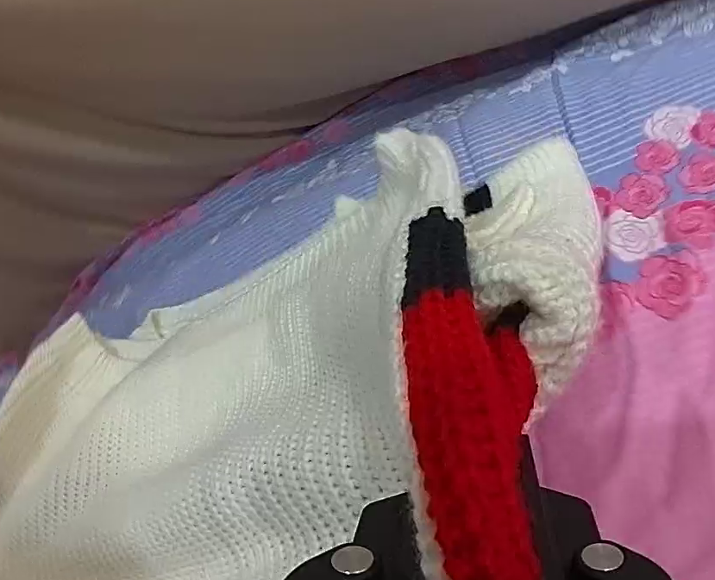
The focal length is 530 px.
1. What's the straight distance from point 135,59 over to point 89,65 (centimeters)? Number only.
4.9
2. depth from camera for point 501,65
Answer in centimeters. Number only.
42.9
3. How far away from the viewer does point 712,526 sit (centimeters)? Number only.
14.8
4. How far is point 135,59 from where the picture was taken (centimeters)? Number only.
40.0
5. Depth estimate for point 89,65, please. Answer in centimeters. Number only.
40.2
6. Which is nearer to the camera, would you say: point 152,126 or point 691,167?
point 691,167
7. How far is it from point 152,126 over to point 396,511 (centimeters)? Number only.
51.0
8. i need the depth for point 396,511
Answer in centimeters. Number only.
9.0
